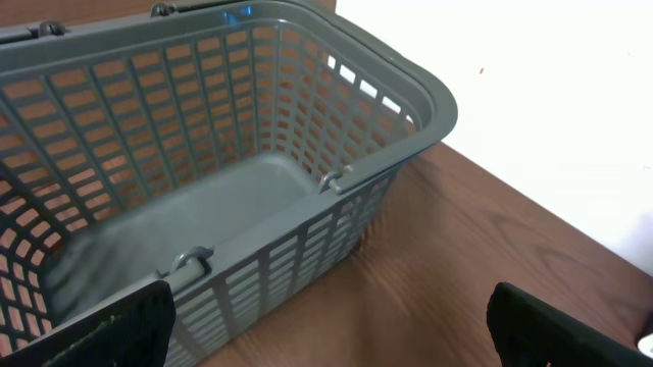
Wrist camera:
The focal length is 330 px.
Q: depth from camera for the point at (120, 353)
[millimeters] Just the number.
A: 76
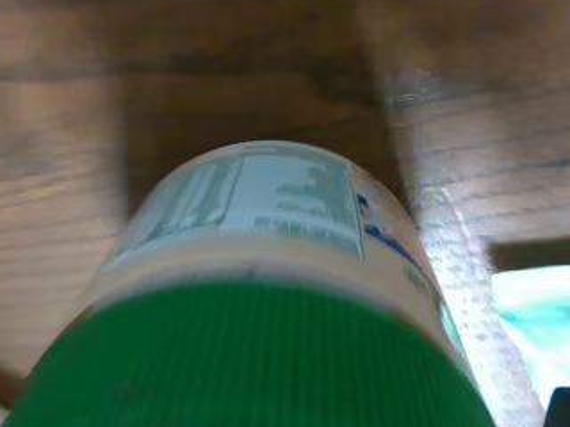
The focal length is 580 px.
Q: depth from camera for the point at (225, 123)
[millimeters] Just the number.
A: 124
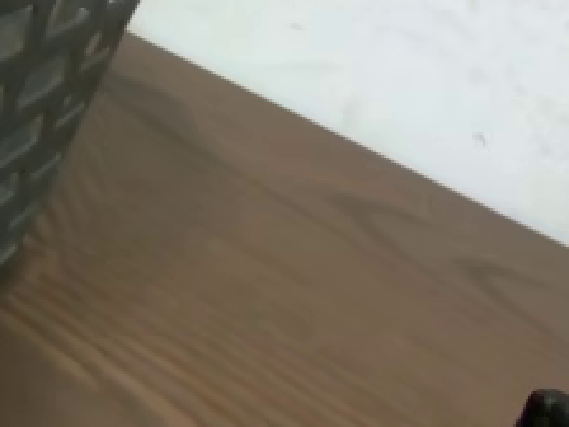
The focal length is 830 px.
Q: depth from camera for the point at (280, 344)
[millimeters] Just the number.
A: 406
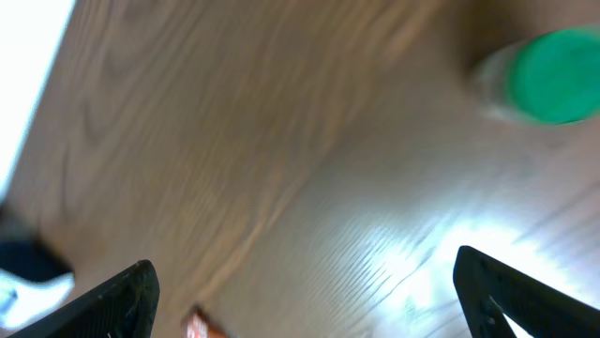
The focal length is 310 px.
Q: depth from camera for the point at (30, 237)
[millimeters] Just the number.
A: 466
